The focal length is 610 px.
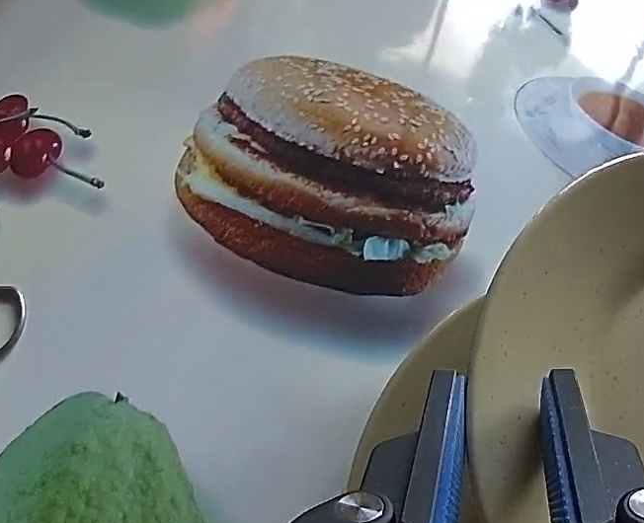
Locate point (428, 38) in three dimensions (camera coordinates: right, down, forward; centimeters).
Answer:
(3.8, -8.7, 22.3)

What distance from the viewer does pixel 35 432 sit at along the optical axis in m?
0.147

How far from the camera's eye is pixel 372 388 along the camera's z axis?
16.5 centimetres

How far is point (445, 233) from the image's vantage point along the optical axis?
0.616ft

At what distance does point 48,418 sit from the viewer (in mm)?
150

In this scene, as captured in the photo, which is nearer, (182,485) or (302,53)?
(182,485)

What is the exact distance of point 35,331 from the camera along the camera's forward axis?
15.9 cm

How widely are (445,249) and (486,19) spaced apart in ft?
0.372

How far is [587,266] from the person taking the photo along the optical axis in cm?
13.3

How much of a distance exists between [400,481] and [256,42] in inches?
6.65

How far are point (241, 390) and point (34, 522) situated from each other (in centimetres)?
7.0

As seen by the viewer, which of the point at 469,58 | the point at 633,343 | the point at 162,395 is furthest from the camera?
the point at 469,58

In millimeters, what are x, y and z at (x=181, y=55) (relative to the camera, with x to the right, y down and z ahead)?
(-53, -70, 203)

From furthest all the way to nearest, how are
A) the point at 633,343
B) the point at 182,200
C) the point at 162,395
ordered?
1. the point at 182,200
2. the point at 162,395
3. the point at 633,343

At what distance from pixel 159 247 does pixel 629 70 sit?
210mm

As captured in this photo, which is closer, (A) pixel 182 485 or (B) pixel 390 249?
(A) pixel 182 485

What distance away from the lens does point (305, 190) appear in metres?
0.188

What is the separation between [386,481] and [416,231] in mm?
109

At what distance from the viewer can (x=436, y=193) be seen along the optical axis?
0.193m

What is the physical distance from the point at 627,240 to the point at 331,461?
0.096 meters

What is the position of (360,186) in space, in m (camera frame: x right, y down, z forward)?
(0.012, -0.023, 0.191)

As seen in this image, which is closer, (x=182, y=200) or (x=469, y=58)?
(x=182, y=200)

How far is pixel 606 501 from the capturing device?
0.073 metres
